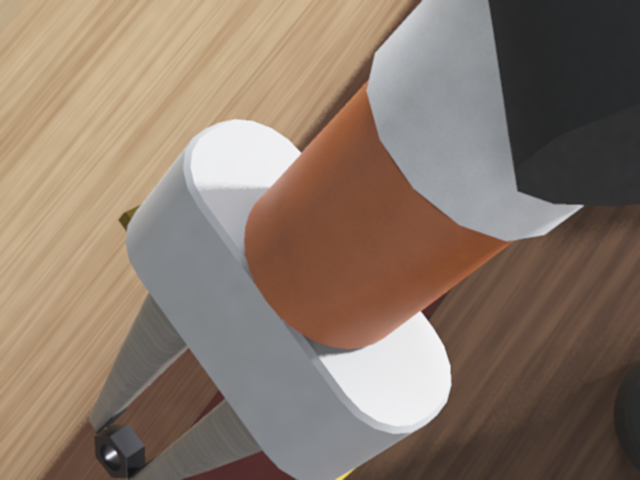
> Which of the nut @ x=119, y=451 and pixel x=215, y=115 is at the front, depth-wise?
nut @ x=119, y=451
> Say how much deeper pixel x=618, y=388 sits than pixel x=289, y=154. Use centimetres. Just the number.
48
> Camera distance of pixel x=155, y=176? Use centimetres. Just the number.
73
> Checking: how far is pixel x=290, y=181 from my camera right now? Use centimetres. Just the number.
29
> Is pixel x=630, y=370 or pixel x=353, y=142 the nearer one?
pixel x=353, y=142
